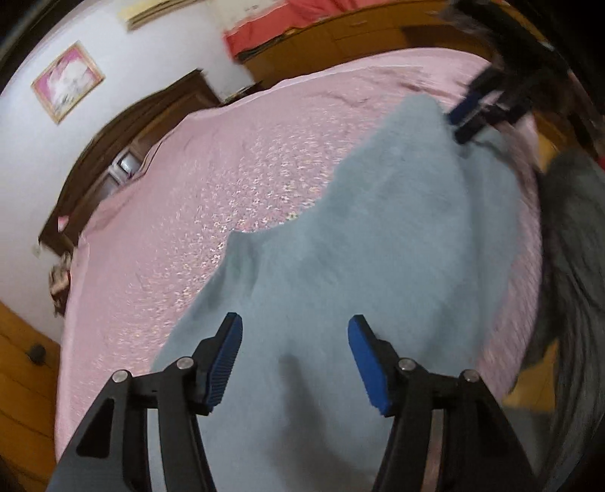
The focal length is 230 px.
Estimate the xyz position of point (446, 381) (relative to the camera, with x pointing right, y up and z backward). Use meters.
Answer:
(0.057, -0.046, -0.064)

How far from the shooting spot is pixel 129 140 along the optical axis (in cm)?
156.8

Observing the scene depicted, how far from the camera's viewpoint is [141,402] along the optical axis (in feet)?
0.198

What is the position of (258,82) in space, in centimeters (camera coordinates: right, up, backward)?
(-39.2, 198.3, -209.9)

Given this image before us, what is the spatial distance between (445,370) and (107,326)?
1.424 feet

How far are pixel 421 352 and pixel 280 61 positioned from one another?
100.28 inches

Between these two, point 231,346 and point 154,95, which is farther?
point 154,95

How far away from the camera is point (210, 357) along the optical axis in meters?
0.082

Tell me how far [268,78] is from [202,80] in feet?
2.361

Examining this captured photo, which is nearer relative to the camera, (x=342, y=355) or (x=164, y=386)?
(x=164, y=386)

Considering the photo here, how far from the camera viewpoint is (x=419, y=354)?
0.353 feet

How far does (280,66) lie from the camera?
175.9 centimetres

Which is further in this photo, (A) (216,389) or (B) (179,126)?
(B) (179,126)

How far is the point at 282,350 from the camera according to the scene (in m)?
0.147

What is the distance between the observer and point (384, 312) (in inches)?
5.17

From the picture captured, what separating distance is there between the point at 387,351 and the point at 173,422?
81mm

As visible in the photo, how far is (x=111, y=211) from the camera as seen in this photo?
3.769ft
